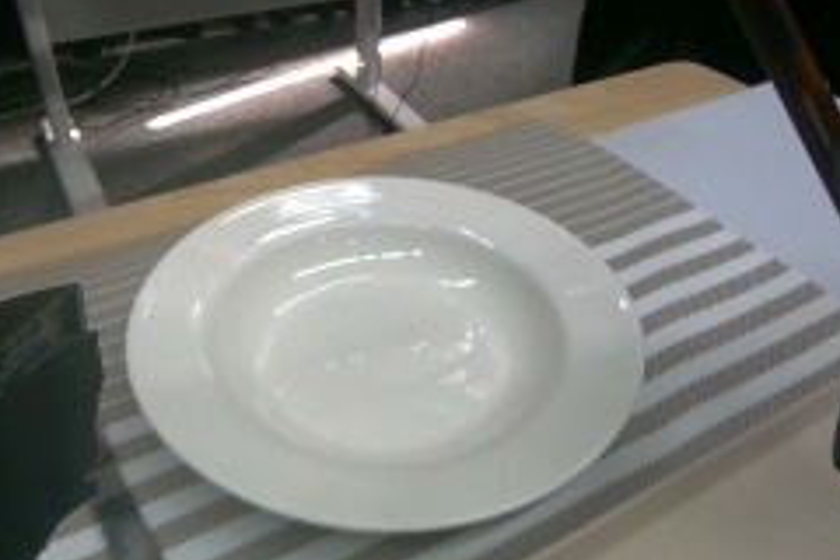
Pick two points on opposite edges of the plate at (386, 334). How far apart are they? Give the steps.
Real span ≈ 20.5 cm
Edge pixels: (127, 355), (642, 355)
Span in pixels = 642 - 127 = 515 px
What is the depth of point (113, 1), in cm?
155.6
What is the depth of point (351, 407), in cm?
31.8
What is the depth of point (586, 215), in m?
0.448
